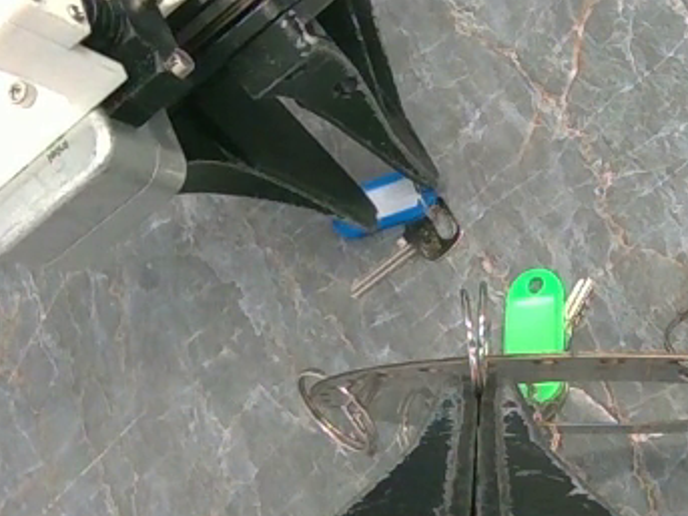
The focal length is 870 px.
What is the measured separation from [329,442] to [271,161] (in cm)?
11.4

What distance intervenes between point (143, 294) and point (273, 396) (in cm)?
9.3

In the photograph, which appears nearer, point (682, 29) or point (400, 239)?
point (682, 29)

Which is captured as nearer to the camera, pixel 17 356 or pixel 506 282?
pixel 506 282

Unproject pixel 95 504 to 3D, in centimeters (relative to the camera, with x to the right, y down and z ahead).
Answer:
(-10.6, 10.8, 39.7)

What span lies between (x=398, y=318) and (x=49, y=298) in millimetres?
199

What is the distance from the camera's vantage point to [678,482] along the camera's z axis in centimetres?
26.0

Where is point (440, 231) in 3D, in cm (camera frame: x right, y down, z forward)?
(3.8, -1.0, 33.4)

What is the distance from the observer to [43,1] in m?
0.183

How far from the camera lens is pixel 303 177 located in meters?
0.302

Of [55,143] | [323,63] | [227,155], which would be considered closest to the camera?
[55,143]

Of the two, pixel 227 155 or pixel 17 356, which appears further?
pixel 17 356

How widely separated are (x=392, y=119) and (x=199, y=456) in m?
0.164

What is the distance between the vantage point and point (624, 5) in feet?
1.040

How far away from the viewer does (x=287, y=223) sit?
0.379 meters

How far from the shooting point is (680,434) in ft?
0.864

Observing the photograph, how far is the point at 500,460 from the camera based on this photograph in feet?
0.336

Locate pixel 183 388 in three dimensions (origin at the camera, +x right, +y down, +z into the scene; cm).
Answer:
(-6.7, 5.6, 38.7)

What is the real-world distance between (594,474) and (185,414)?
0.182m

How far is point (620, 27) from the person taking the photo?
0.315m

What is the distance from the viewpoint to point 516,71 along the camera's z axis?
1.101 ft

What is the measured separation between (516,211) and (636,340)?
6.8 cm

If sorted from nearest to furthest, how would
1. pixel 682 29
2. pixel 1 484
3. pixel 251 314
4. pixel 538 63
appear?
pixel 682 29
pixel 538 63
pixel 251 314
pixel 1 484
